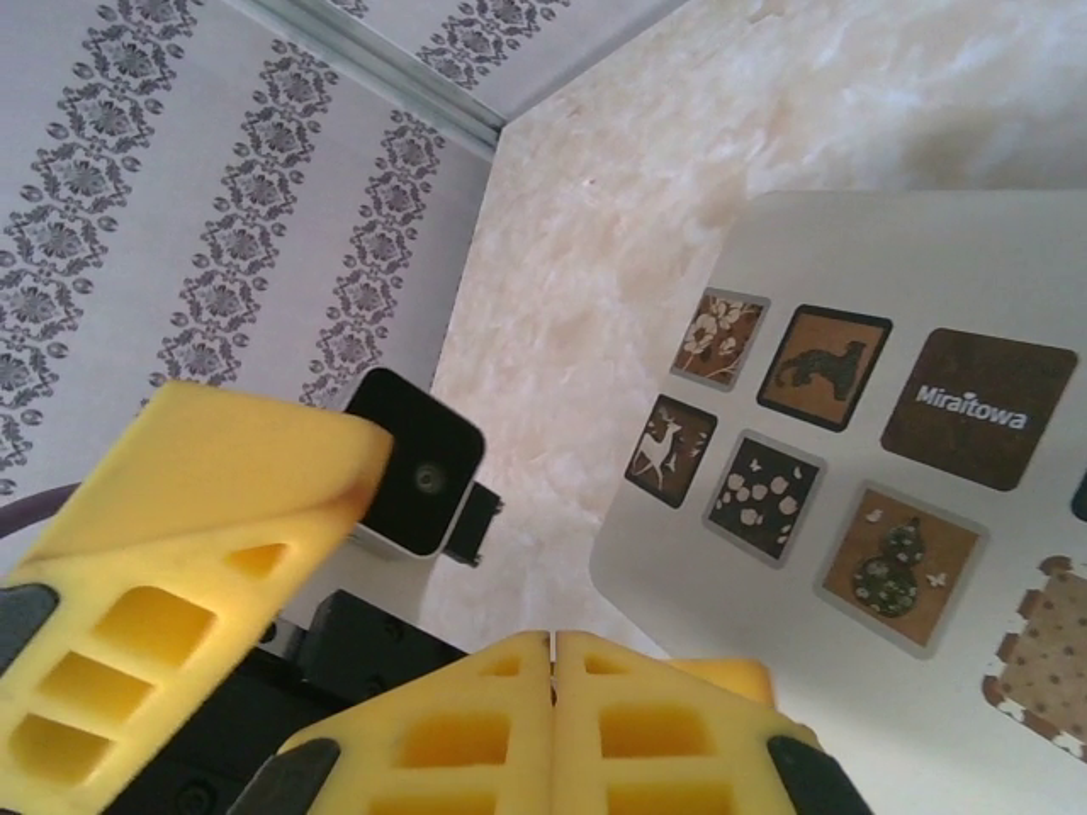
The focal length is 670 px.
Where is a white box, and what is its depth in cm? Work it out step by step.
Location: (816, 255)
Endpoints: (838, 194), (838, 749)
Span in pixels = 749 - 194 = 555 px
True span: about 18.1 cm
Depth = focal length * true span / span in pixels = 670 * 18.1 / 555 = 21.9 cm
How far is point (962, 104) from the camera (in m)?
0.304
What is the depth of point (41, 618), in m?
0.071
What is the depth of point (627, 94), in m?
0.547
